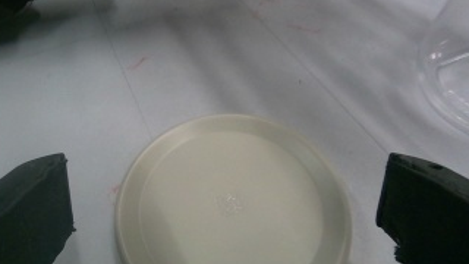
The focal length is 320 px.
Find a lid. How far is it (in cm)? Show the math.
Position in the image: (232, 216)
Edges: (116, 218), (349, 218)
Apparent size = 349 - 116 = 233 px
Physical size ≈ 9.3 cm
Depth = focal length · physical size / apparent size = 320 · 9.3 / 233 = 12.8 cm
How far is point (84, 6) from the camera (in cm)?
22.8
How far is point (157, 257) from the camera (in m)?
0.123
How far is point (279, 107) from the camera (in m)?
0.160
